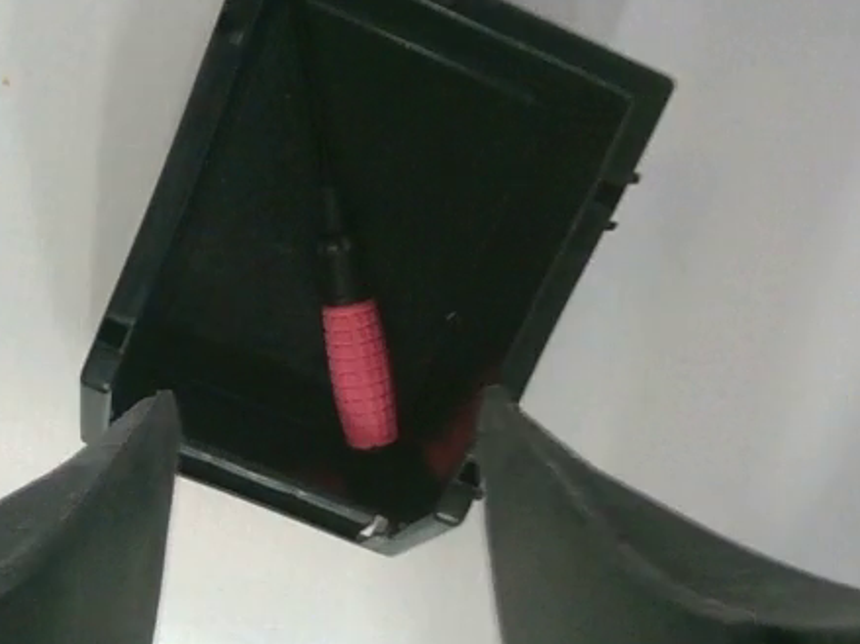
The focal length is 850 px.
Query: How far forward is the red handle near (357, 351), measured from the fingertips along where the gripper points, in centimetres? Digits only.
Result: 9.7
